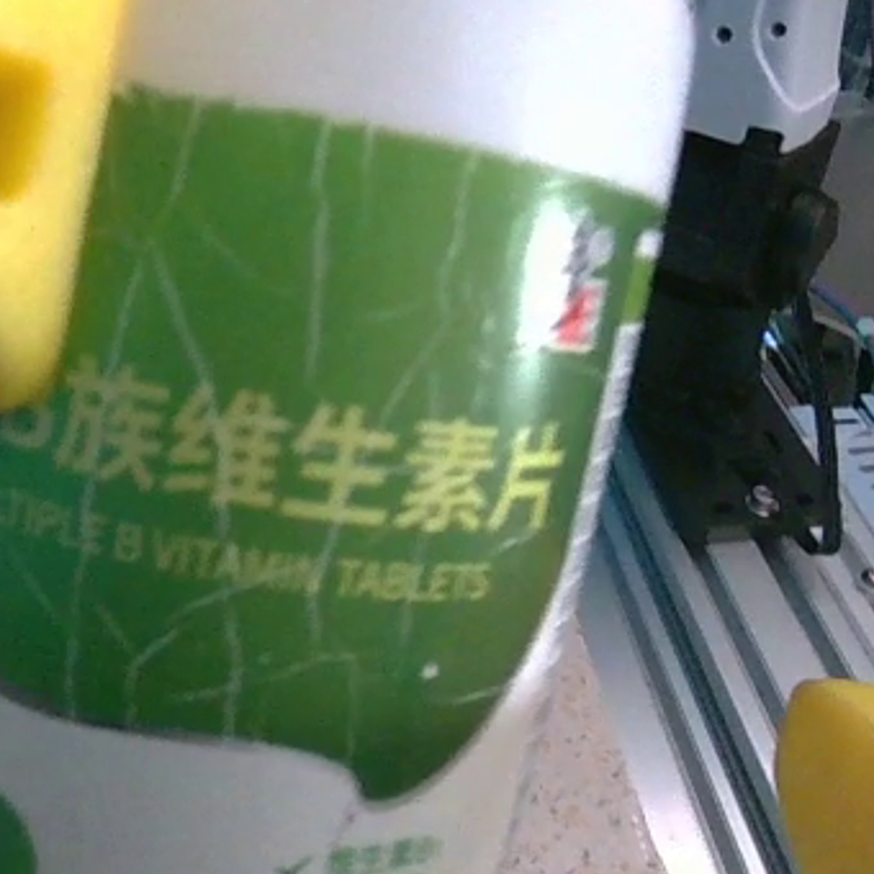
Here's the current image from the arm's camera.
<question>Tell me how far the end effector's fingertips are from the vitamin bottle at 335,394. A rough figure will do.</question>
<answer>Looks like 5 centimeters.</answer>
